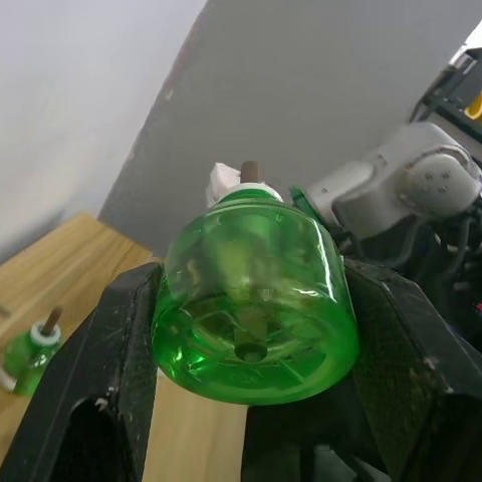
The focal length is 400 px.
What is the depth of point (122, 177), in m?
0.785
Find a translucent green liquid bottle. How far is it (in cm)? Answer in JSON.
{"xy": [253, 328], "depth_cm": 7.9}
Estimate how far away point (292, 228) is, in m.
0.087
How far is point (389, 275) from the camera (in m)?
0.081
